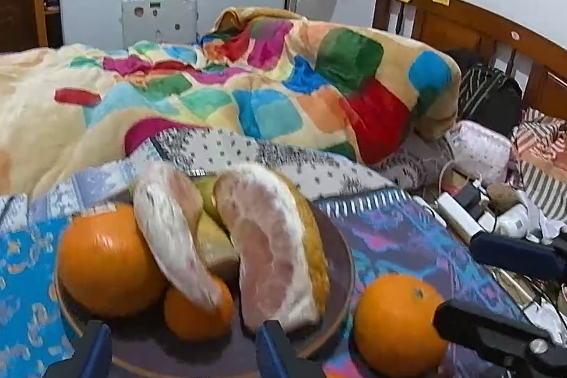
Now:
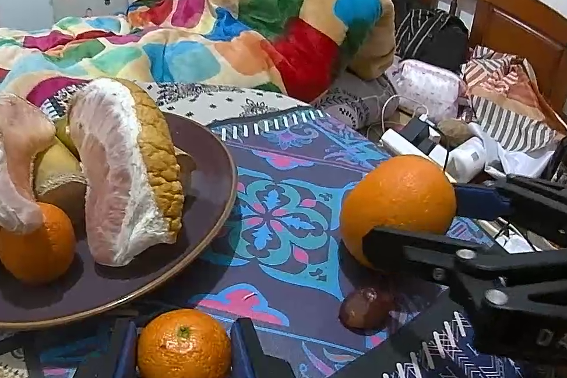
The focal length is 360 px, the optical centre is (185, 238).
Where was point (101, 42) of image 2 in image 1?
[186, 78]
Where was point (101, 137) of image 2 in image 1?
[263, 226]
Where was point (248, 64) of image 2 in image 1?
[328, 122]
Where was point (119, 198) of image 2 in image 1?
[281, 284]
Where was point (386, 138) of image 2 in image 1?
[441, 201]
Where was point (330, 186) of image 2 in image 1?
[413, 269]
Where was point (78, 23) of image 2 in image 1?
[155, 49]
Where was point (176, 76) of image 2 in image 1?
[262, 128]
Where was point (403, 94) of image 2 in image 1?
[458, 154]
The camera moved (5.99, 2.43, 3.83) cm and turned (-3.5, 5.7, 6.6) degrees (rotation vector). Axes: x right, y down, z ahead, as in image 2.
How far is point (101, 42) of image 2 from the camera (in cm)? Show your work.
Match in image 1: (186, 78)
Lens distortion: too large to triangulate
Depth ≈ 59.5 cm
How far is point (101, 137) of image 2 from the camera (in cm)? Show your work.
Match in image 1: (263, 226)
Lens distortion: small
With the camera's turn undone = (263, 226) rotated by (3.5, -5.7, -6.6) degrees = (223, 198)
Shift in x = 223 − 101 = 122 px
Pixels from centre = 223 − 185 = 38 px
Depth = (focal length × move right − pixels from centre × move ahead) ÷ shift = (360 × 5.99 − 38 × 3.83) ÷ 122 = (2156.4 − 145.54) ÷ 122 = 2010.86 ÷ 122 = 16.5 cm
